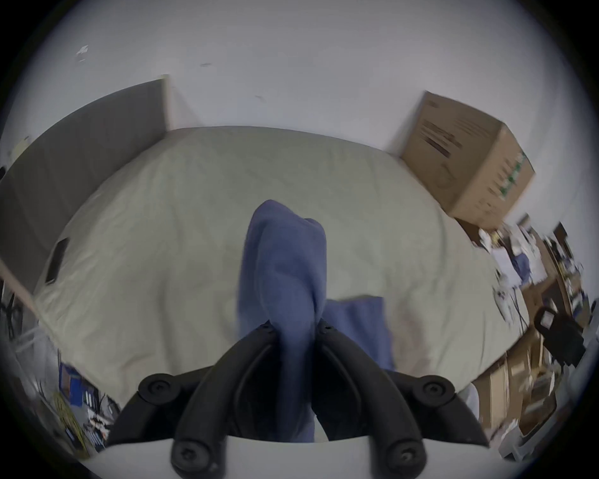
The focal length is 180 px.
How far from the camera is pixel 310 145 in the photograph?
0.76 m

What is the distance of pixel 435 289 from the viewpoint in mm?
340

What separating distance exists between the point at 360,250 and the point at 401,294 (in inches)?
5.09

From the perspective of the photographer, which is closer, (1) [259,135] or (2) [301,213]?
(2) [301,213]

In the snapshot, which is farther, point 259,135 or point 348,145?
point 348,145

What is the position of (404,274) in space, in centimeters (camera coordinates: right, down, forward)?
(23.5, 7.7, 35.5)

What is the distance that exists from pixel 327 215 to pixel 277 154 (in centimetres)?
36.4

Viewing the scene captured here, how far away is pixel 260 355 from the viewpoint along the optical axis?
7.0 centimetres

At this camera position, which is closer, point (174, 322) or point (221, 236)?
point (174, 322)

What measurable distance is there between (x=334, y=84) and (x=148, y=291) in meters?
1.13

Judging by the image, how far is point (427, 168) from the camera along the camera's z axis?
0.74 metres

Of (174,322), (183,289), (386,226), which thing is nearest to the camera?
(174,322)

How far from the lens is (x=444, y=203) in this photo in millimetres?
633

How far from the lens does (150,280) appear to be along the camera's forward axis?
0.25 m

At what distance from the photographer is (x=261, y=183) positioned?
0.49m

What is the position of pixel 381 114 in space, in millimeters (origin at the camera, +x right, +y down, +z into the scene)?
(485, -740, 825)

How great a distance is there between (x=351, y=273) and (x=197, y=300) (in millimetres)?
281

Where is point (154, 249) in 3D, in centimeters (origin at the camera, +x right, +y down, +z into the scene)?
(-29.6, 2.0, 29.0)

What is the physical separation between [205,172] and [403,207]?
654 mm

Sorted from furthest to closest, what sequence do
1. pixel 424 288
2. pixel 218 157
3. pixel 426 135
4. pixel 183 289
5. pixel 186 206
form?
pixel 426 135 → pixel 218 157 → pixel 186 206 → pixel 424 288 → pixel 183 289

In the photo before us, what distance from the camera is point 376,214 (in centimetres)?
47.9

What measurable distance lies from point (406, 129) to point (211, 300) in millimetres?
1297

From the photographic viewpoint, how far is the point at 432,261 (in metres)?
0.40
